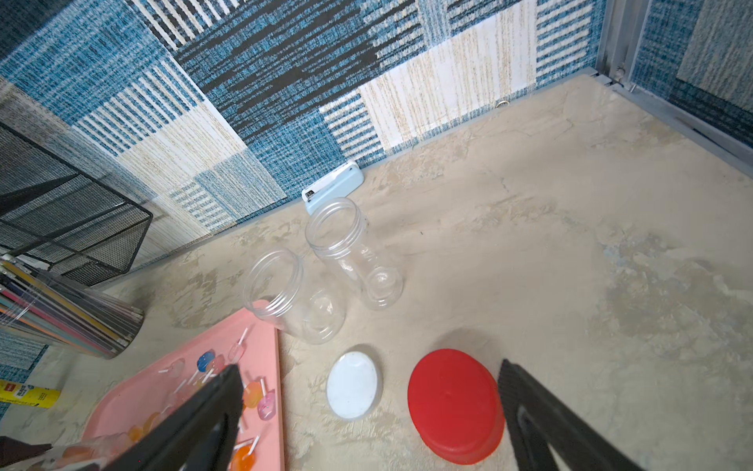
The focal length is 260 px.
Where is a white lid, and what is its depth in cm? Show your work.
Location: (352, 385)
Opposite edges: (326, 382), (381, 389)
Size in pixels = √((381 - 326)² + (389 - 382)²) = 55 px
Physical size ≈ 5.5 cm
Distance from the camera = focal length · physical size / size in pixels = 260 · 5.5 / 55 = 26.0 cm
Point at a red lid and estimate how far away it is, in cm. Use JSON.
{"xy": [453, 403], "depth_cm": 19.5}
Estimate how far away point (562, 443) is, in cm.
6.7
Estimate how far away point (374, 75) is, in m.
0.40
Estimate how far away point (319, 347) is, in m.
0.30
